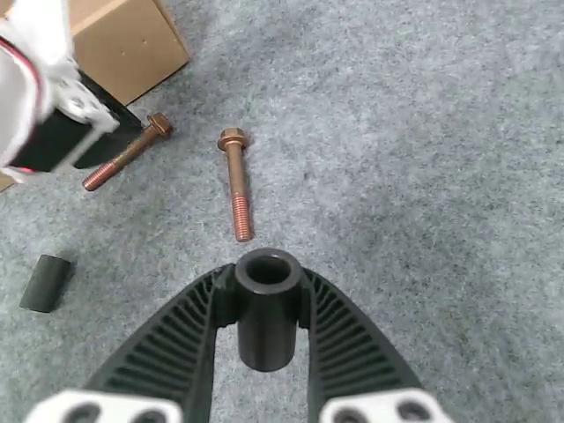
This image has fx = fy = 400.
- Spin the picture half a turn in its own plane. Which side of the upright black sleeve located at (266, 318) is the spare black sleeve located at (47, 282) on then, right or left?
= right
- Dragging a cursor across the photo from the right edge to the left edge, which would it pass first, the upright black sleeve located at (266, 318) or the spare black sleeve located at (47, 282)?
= the upright black sleeve
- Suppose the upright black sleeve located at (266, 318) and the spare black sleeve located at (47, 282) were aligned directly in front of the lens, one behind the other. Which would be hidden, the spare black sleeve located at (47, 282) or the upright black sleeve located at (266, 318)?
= the spare black sleeve
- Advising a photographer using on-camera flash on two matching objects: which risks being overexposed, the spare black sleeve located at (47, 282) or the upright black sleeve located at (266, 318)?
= the upright black sleeve
